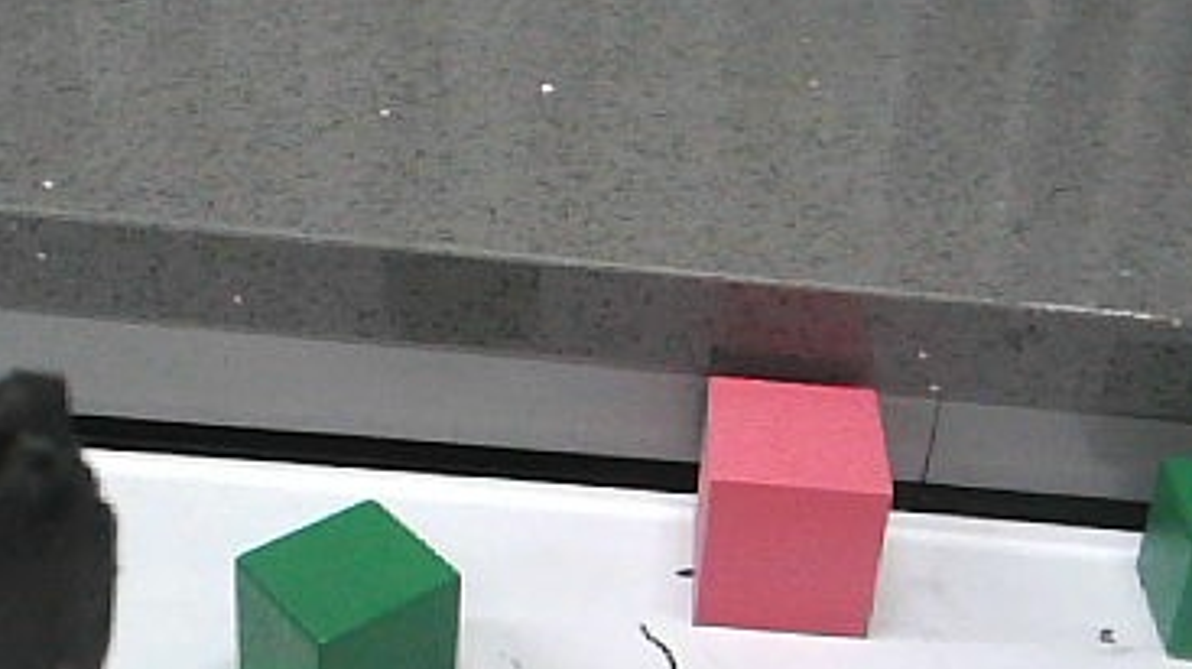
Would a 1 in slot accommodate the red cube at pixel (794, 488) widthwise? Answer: No.
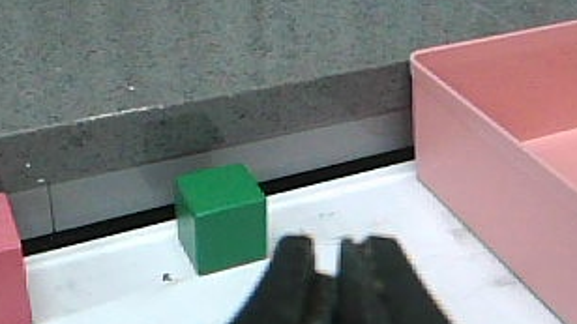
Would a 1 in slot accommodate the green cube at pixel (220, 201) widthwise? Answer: No.
